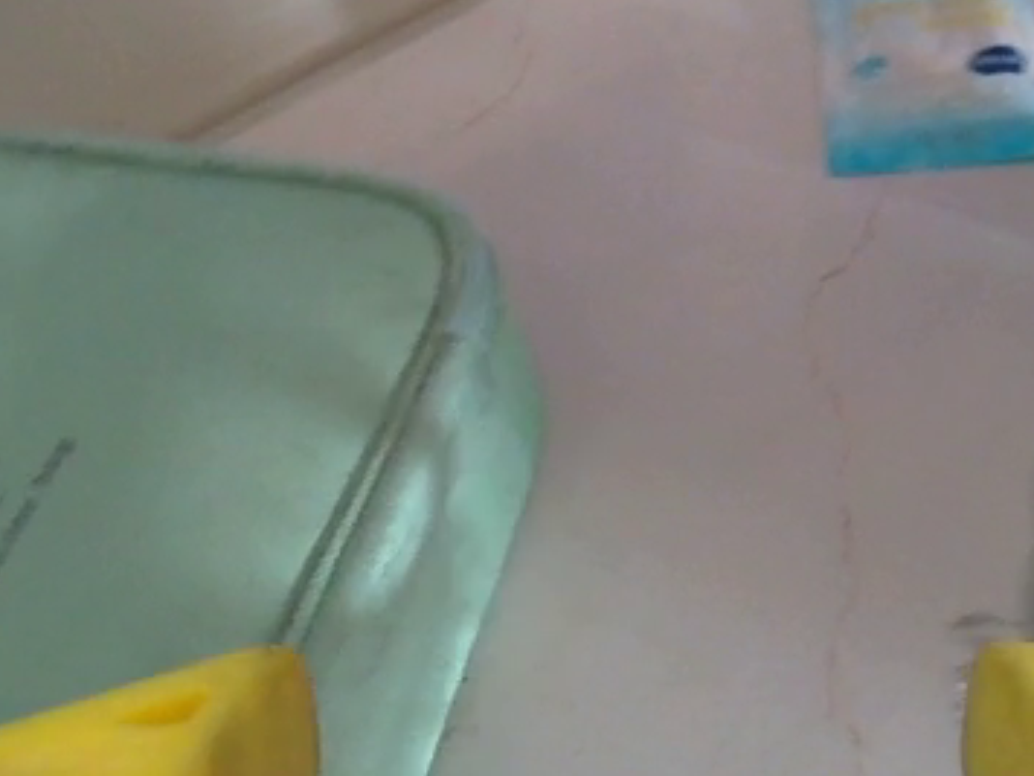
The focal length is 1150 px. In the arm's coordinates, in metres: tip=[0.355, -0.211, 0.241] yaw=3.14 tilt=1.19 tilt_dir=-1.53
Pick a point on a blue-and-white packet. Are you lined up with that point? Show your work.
Blue-and-white packet: pixel (939, 71)
Spot straight below the gripper: below the image
Offset right in the image ≈ 0.098 m
Offset up in the image ≈ 0.325 m
Image right, in the arm's axes = (cos(yaw), sin(yaw)) = (cos(3.14), sin(3.14)) = (-1.000, 0.002)
Image up, in the arm's axes = (-sin(yaw), cos(yaw)) = (-0.002, -1.000)
Move = offset right × image right + offset up × image up = 0.098 × (-1.000, 0.002) + 0.325 × (-0.002, -1.000) = (-0.099, -0.325) m
New position = tip + move = (0.355, -0.211) + (-0.099, -0.325) = (0.256, -0.536) m
Length of the move = √((-0.099)² + (-0.325)²) = 0.340 m
Lined up (within 0.02 m)? 0.340 ≥ 0.02, so no
